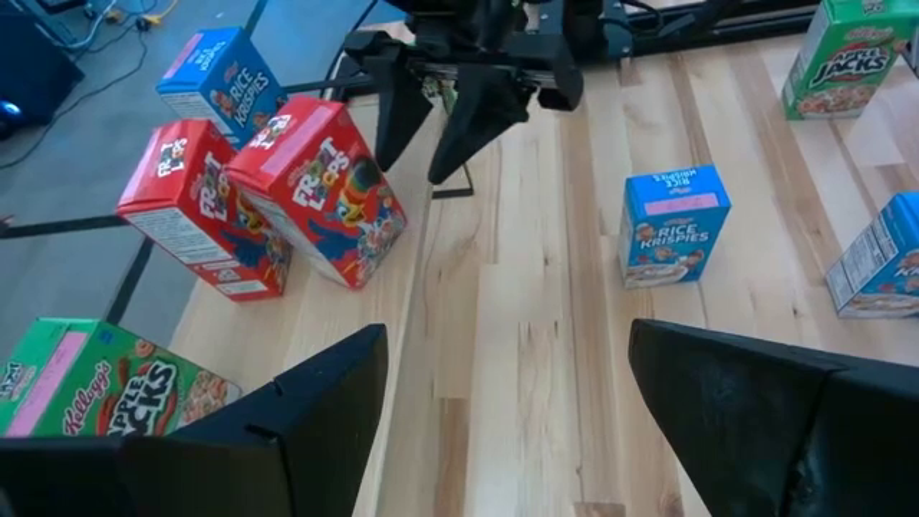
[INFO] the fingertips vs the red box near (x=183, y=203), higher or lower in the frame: lower
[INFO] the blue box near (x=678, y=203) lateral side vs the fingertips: right
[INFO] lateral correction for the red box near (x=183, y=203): left
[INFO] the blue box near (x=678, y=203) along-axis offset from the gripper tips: 26cm
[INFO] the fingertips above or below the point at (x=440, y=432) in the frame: above
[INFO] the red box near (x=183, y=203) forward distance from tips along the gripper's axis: 17cm
